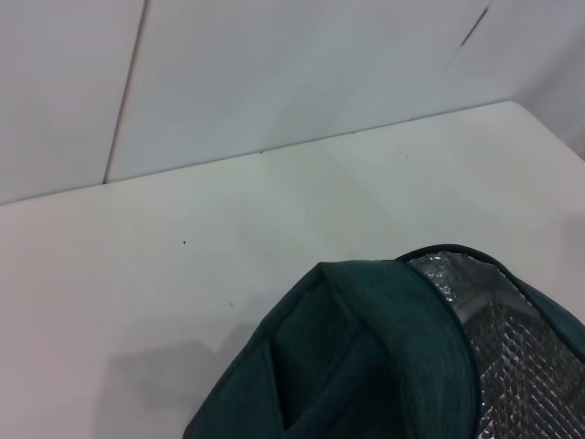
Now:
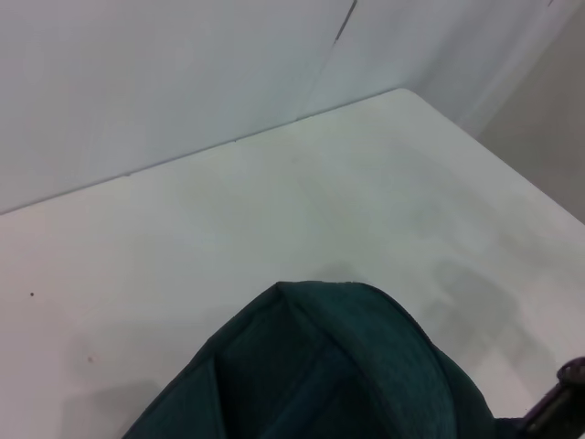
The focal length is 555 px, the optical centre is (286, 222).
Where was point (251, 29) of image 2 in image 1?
[392, 27]
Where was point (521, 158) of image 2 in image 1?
out of view
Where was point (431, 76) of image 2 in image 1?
[541, 92]
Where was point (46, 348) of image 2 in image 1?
[195, 290]
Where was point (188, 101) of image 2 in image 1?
[324, 89]
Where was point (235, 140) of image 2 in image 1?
[353, 132]
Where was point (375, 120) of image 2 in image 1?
[484, 128]
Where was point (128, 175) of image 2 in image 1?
[261, 153]
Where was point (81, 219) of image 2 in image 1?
[223, 185]
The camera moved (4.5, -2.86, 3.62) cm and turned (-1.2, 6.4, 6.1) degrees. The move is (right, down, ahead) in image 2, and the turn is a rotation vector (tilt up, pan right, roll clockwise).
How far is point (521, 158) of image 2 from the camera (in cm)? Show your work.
Match in image 1: out of view, so can't triangulate
Estimated depth ≈ 151.3 cm
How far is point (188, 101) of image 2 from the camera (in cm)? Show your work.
Match in image 1: (324, 89)
Lens distortion: small
Corrected for the turn = (324, 89) rotated by (1.2, -6.4, -6.1) degrees = (247, 77)
Shift in x = 247 - 188 = 59 px
Pixels from centre = 247 - 286 = -39 px
Depth = (focal length * move right - pixels from centre * move ahead) / shift = (555 * 4.5 - (-39) * 3.62) / 59 = (2497.5 - (-141.18)) / 59 = 2638.68 / 59 = 44.7 cm
